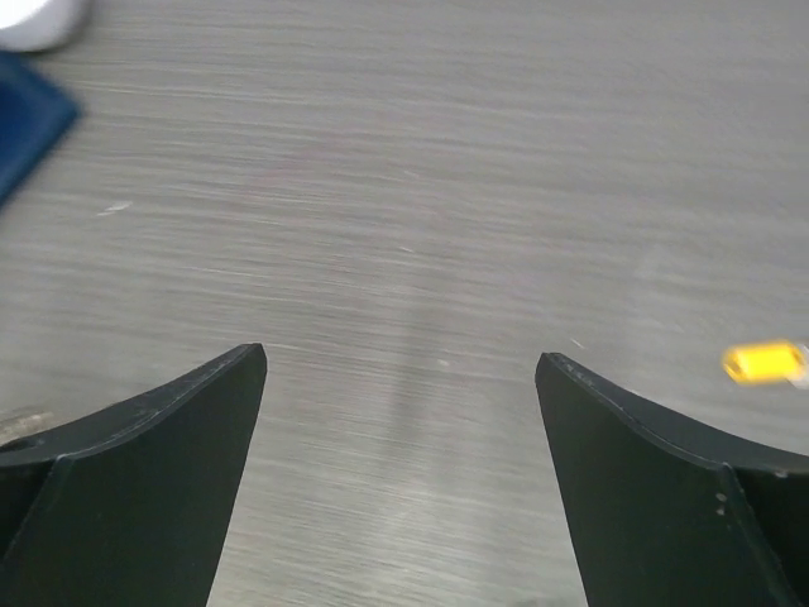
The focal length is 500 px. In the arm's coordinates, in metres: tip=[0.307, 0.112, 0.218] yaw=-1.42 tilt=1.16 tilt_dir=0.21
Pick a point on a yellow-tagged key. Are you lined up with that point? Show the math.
Yellow-tagged key: at (771, 361)
Where the gripper would land if lowered straight down: (441, 411)
Error right in the picture ≈ 0.217 m
Error up in the picture ≈ 0.032 m
Picture right, in the arm's axes = (cos(yaw), sin(yaw)) = (cos(-1.42), sin(-1.42)) = (0.150, -0.989)
Picture up, in the arm's axes = (-sin(yaw), cos(yaw)) = (0.989, 0.150)
Move = error right × picture right + error up × picture up = 0.217 × (0.150, -0.989) + 0.032 × (0.989, 0.150) = (0.064, -0.210) m
Target = tip + move = (0.307, 0.112) + (0.064, -0.210) = (0.371, -0.098) m
Distance to move = √(0.064² + (-0.210)²) = 0.220 m
Lined up (within 0.02 m)? 0.220 ≥ 0.02, so no
